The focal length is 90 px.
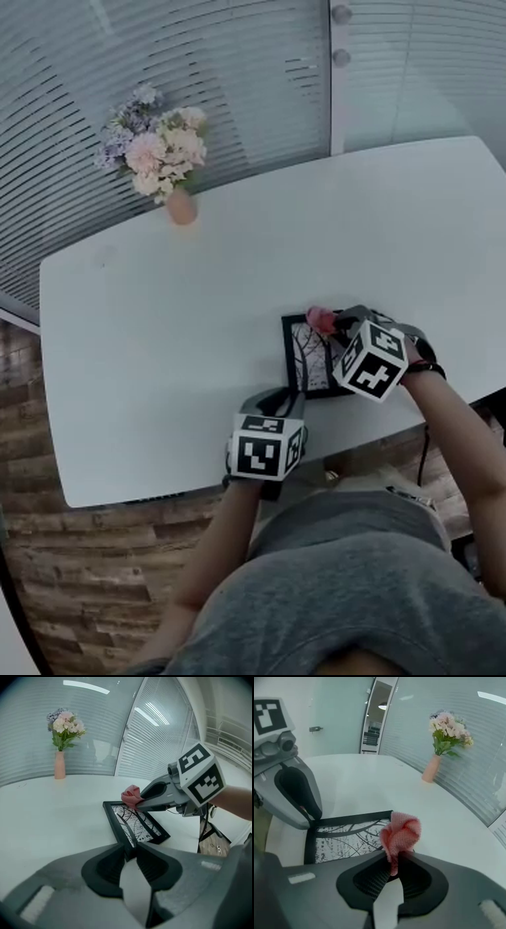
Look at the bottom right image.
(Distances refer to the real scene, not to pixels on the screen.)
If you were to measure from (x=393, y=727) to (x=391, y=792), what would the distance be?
733 millimetres

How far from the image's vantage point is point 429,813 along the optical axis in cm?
20.2

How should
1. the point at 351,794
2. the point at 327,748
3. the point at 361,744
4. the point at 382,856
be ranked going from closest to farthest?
the point at 382,856, the point at 351,794, the point at 327,748, the point at 361,744

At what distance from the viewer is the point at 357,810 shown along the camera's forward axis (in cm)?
18.0

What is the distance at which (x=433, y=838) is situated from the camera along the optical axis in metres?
0.147

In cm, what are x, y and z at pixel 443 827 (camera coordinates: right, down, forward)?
(15.4, 5.9, 17.3)

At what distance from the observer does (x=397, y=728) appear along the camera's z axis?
58.1 centimetres

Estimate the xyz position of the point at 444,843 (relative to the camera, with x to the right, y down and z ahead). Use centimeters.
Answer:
(13.1, 8.5, 13.8)

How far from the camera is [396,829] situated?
0.108 metres

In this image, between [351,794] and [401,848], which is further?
[351,794]

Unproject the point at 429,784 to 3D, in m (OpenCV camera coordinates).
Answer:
(0.227, -0.090, 0.355)

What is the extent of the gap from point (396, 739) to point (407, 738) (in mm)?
123

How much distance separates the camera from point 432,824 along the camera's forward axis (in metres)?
0.175

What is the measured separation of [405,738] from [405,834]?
690 millimetres

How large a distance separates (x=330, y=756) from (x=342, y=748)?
1327mm

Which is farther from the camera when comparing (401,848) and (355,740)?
(355,740)

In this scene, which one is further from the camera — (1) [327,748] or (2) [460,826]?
(1) [327,748]

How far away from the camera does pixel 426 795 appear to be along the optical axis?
0.270 metres

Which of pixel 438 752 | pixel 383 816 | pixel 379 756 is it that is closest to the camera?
pixel 383 816

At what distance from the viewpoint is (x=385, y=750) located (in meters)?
0.784

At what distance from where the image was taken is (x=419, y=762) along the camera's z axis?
0.487 meters

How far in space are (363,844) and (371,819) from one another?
0.045m

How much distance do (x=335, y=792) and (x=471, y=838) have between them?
1.265 ft
